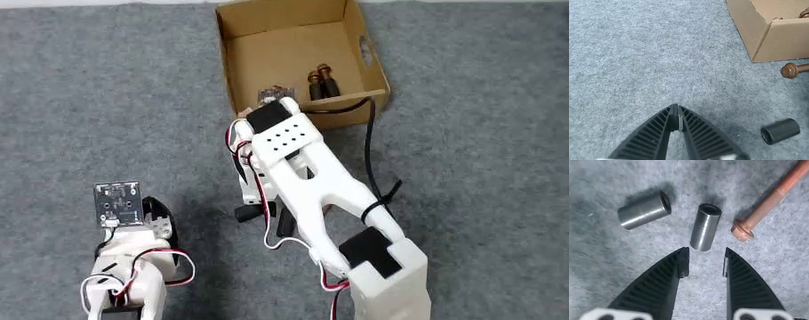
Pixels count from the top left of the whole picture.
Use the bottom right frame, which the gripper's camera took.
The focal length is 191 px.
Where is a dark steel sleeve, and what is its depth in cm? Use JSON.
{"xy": [705, 226], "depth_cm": 14.1}
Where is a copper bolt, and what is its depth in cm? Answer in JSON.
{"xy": [771, 201], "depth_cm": 14.1}
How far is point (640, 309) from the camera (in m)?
0.079
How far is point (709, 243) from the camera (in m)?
0.149
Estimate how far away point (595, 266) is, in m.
0.175
